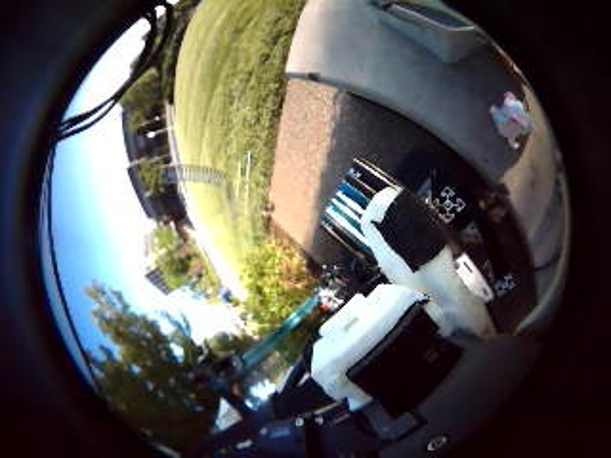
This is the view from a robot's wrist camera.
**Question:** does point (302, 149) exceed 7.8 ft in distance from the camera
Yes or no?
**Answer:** No.

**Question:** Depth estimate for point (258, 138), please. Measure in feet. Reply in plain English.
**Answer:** From the viewpoint of this photo, point (258, 138) is 4.7 ft away.

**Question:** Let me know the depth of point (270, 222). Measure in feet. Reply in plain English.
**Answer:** The camera is separated from point (270, 222) by 6.9 ft.

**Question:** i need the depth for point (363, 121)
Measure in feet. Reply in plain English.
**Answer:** Point (363, 121) appears at a camera distance of 2.4 ft.

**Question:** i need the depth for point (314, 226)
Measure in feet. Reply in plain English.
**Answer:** The distance between the lens and point (314, 226) is 4.9 ft.

